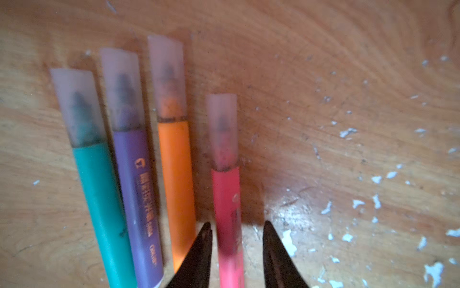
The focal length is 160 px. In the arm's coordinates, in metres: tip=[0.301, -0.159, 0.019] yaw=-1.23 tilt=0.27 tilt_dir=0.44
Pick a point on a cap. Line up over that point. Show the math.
Cap: pixel (222, 132)
Going straight down, the gripper lands at: (232, 232)
Gap right in the image ≈ -0.005 m
Gap up in the image ≈ 0.056 m
Image right, in the arm's axes = (cos(yaw), sin(yaw)) = (cos(-1.23), sin(-1.23)) = (0.334, -0.942)
Image up, in the arm's axes = (-sin(yaw), cos(yaw)) = (0.942, 0.334)
Move = gap right * image right + gap up * image up = -0.005 * (0.334, -0.942) + 0.056 * (0.942, 0.334) = (0.051, 0.023) m
Target = tip + move = (0.301, -0.159) + (0.051, 0.023) = (0.352, -0.136) m
Length of the move = sqrt(0.051^2 + 0.023^2) = 0.056 m
Lined up already (within 0.02 m)? 0.056 >= 0.02, so no
